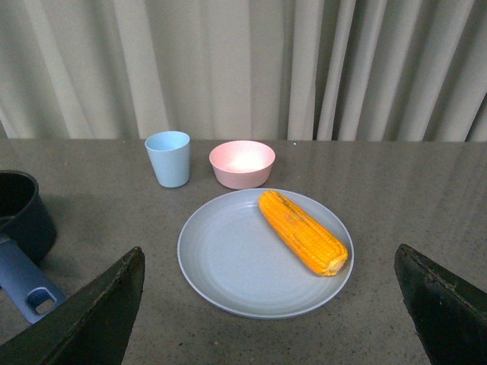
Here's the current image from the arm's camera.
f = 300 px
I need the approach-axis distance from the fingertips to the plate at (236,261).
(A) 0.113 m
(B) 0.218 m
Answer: (B) 0.218 m
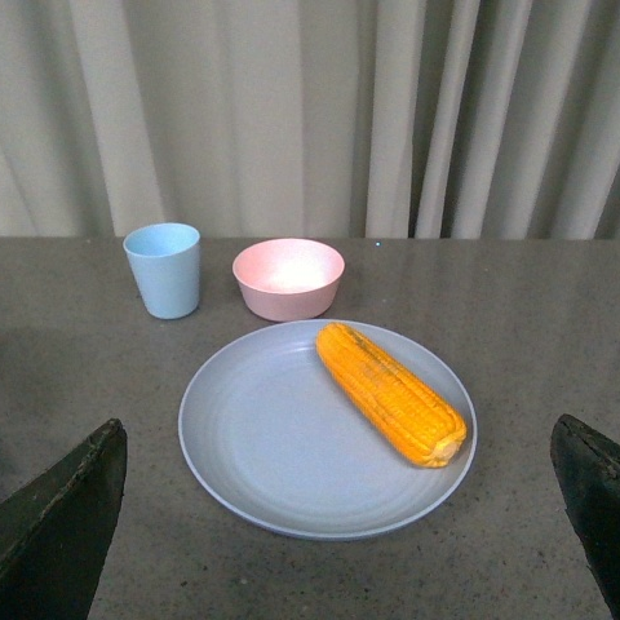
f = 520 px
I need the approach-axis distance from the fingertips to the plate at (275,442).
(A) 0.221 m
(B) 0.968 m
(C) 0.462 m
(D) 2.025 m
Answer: (A) 0.221 m
